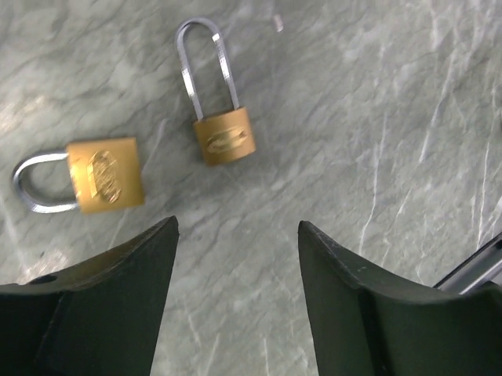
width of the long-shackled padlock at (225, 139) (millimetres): 26
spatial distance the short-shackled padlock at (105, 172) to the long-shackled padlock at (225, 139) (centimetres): 6.3
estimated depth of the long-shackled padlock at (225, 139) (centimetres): 16.8
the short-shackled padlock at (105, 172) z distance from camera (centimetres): 15.0
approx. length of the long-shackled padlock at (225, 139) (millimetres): 74
